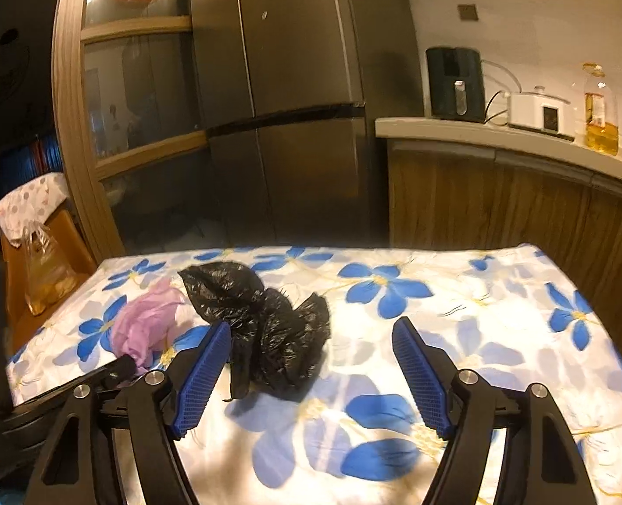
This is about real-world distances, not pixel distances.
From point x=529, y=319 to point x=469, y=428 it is 23.5cm.
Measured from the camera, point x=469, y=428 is 5.1cm away.
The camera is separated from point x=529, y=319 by 20.1cm.
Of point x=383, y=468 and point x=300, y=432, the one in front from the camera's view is point x=383, y=468.
